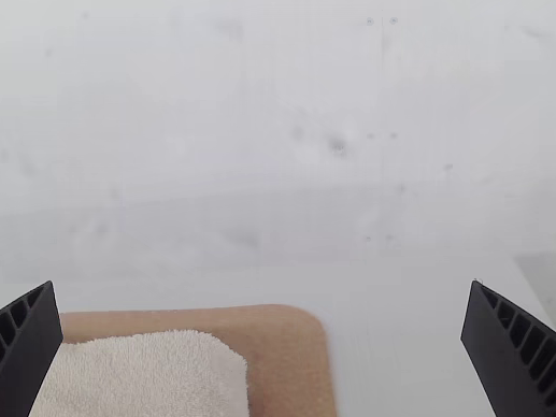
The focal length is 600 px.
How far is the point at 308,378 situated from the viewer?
14.81 inches

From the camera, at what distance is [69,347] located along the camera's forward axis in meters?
0.355

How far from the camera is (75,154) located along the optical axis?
0.731 meters

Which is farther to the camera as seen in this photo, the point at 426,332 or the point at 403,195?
the point at 403,195

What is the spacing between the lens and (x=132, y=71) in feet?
2.233

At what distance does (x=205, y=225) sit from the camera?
0.796 m

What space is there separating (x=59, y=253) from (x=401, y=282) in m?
0.539

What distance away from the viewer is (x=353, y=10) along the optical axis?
656 millimetres

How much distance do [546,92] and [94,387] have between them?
2.178 feet

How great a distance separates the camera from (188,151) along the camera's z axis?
73.9 centimetres

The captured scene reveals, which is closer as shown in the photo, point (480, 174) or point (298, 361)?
point (298, 361)

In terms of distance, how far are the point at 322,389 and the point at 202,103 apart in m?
0.436

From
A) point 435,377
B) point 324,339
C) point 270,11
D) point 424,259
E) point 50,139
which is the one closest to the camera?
point 435,377

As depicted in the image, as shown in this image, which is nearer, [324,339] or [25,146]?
[324,339]

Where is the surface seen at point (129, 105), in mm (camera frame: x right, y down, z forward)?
(-182, -128, 703)

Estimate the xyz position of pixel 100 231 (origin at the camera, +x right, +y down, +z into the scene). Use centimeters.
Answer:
(-24.6, 3.1, 79.4)

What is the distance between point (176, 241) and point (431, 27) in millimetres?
442

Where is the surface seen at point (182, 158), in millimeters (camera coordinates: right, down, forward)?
(-121, -64, 744)

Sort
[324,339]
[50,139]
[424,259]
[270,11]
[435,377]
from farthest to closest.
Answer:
[50,139]
[270,11]
[424,259]
[324,339]
[435,377]

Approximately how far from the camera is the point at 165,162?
2.446ft

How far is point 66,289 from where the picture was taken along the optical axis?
479 millimetres

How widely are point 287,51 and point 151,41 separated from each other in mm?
162

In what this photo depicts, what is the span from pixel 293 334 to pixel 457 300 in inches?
5.22
